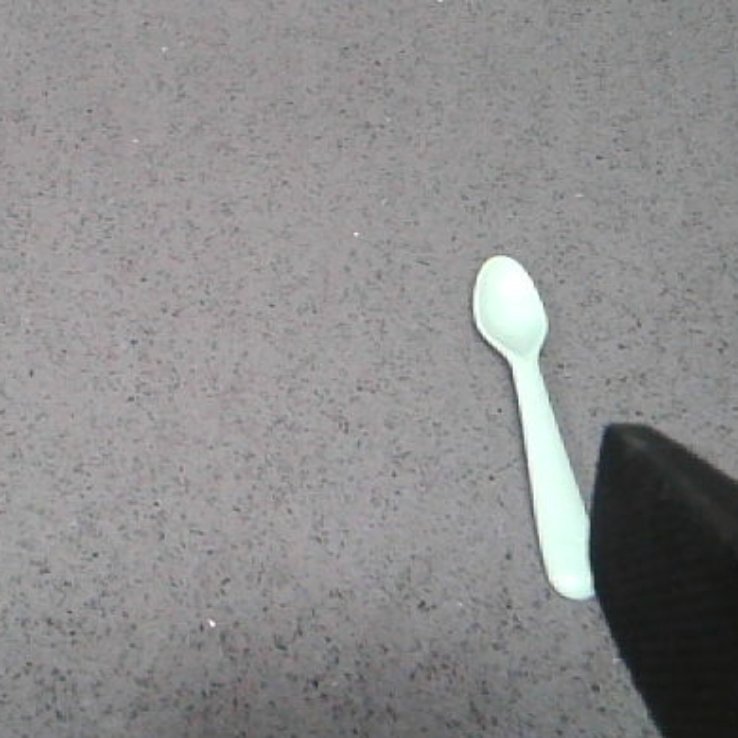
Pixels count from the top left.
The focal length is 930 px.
gripper lateral delta to the spoon located at (508, 307): 11 cm to the right
approach-axis distance from the jaw tips to the spoon located at (508, 307): 29 cm
